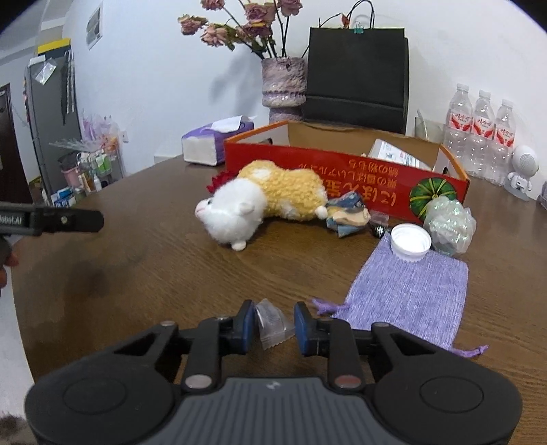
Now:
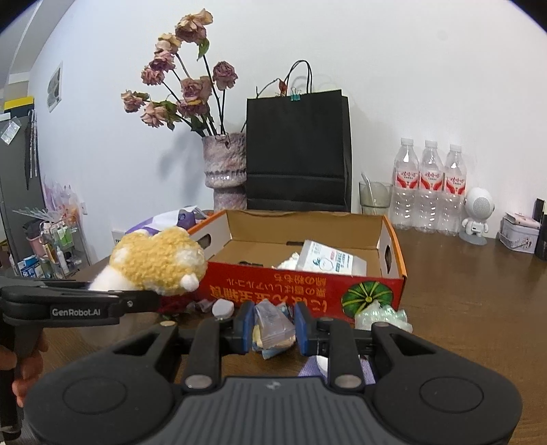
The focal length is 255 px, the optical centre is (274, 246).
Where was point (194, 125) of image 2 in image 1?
[254, 48]
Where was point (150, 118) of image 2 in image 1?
[211, 38]
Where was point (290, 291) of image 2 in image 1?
[362, 180]
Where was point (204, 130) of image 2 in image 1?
[264, 53]
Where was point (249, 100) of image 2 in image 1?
[312, 29]
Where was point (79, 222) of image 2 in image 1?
[119, 150]
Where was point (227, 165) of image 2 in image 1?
[287, 86]
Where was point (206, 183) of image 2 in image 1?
[263, 102]
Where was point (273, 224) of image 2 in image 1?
[334, 138]
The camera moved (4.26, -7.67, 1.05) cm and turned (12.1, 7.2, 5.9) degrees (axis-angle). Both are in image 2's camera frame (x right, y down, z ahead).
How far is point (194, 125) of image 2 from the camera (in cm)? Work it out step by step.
In image 1: (254, 48)
Lens distortion: too large to triangulate
Depth: about 61.6 cm
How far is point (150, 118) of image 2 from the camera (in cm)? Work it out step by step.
In image 1: (211, 38)
Lens distortion: too large to triangulate
Depth: about 53.4 cm
